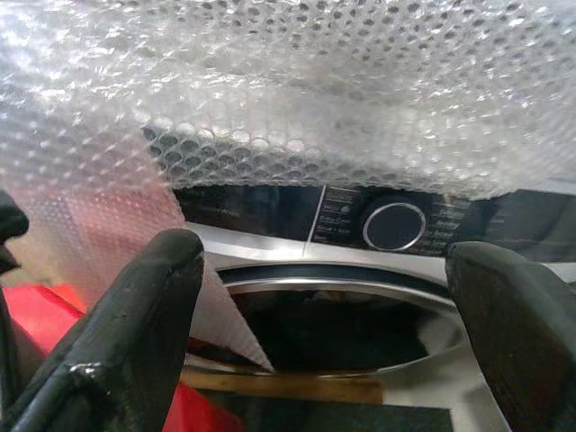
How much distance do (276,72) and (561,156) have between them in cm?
15.1

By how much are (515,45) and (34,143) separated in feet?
0.686

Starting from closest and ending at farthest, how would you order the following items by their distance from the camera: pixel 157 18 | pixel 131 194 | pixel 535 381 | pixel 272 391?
pixel 535 381, pixel 157 18, pixel 131 194, pixel 272 391

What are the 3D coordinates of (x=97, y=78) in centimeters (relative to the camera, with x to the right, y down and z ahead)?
(-7.9, -5.7, 14.7)

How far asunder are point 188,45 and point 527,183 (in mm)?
186

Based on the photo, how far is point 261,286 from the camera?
0.370 metres

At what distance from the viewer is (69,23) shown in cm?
13.8

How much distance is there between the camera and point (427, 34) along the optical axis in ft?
0.478

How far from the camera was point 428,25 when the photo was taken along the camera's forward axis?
14.3 centimetres

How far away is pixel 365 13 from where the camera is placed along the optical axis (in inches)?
5.48

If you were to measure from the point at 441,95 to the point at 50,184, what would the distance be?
0.633 feet

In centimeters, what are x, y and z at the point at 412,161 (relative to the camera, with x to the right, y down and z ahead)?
(5.9, -2.8, 17.8)

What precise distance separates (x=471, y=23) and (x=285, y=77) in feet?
0.259

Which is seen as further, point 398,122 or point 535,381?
point 398,122

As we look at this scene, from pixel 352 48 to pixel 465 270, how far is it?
0.333ft

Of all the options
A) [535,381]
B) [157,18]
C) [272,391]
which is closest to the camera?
[535,381]

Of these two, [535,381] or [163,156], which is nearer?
[535,381]

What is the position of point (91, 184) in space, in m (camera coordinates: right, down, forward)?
(-0.099, -0.016, 0.180)

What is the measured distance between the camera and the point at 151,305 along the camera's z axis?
0.212 feet

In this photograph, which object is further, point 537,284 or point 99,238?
point 99,238

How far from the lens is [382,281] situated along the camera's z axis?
0.360 meters

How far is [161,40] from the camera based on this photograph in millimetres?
142

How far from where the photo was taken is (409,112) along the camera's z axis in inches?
6.70
